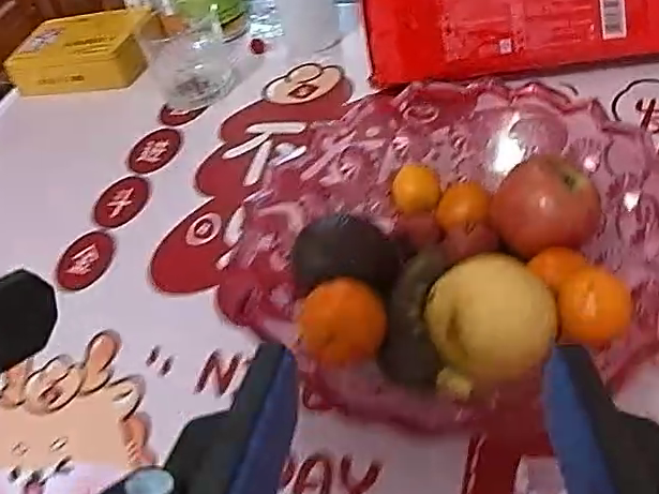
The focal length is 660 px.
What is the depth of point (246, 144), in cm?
56.1
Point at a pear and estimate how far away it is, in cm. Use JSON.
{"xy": [490, 317], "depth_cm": 31.5}
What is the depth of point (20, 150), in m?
0.606
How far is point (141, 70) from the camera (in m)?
0.680
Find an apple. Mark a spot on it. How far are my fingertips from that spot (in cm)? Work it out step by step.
Where the fingertips would meet: at (426, 369), depth: about 12.9 cm
Apple: at (548, 204), depth: about 38.4 cm
Forward = object depth - fingertip depth = 38.4 - 12.9 = 25.5 cm
Right of the fingertips: about 7.4 cm
Down from the fingertips: about -2.8 cm
Straight-line distance = sqrt(forward^2 + right^2 + down^2) = sqrt(25.5^2 + 7.4^2 + (-2.8)^2) = 26.7 cm
